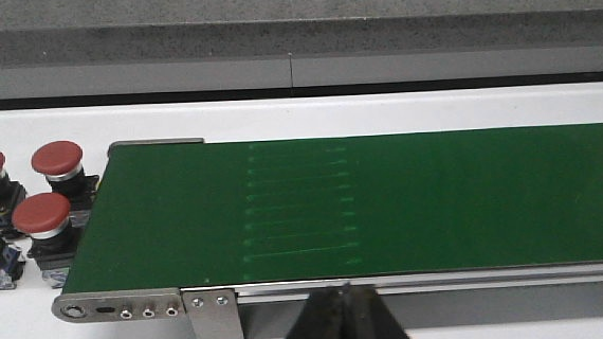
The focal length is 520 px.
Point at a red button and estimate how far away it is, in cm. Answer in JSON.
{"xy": [57, 157], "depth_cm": 41.7}
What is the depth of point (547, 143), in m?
0.44
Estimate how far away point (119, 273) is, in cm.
34.3
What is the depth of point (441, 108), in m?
0.59
